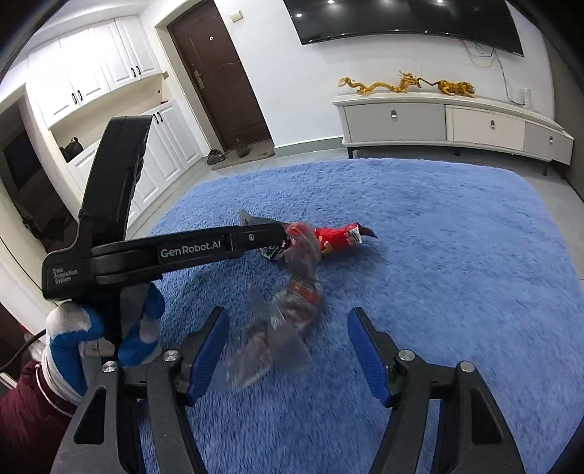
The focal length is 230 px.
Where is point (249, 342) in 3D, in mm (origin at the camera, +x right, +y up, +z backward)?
(-28, -63, -149)

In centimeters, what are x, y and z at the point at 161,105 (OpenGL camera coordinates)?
(-134.8, 158.1, -171.5)

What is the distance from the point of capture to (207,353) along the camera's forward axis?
0.081 m

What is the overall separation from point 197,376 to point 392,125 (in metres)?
1.364

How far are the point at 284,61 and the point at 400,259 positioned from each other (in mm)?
1622

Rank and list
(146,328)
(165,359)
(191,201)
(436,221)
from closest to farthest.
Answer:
(165,359)
(146,328)
(436,221)
(191,201)

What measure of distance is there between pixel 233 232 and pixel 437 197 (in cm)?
19.5

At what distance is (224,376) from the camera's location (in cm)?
13.5

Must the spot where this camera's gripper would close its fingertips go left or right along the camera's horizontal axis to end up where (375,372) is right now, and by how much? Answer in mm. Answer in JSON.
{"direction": "right", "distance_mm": 33}

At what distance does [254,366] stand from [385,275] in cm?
11.1

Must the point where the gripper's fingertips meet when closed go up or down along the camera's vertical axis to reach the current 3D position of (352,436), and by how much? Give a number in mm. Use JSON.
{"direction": "down", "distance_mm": 62}

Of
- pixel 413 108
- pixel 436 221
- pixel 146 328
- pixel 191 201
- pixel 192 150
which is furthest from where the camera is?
pixel 192 150

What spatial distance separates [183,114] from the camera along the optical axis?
200.5cm

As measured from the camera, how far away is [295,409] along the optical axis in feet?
0.354

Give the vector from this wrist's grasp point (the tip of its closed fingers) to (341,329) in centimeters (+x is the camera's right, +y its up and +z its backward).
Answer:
(3.3, -1.2, -0.6)

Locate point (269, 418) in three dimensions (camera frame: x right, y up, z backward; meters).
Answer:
(-0.011, -0.099, -0.107)

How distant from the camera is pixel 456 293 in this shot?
0.119 metres

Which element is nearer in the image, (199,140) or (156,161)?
(156,161)

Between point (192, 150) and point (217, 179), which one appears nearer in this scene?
point (217, 179)

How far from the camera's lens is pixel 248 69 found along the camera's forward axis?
47.70 inches

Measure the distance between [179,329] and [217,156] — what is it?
2442 millimetres

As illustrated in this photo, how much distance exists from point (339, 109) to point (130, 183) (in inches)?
50.22

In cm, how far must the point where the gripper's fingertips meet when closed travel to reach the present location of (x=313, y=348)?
2.8

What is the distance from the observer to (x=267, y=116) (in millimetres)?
1489

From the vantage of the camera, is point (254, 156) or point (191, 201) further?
point (254, 156)

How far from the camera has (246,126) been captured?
85.27 inches

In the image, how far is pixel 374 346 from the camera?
82 mm
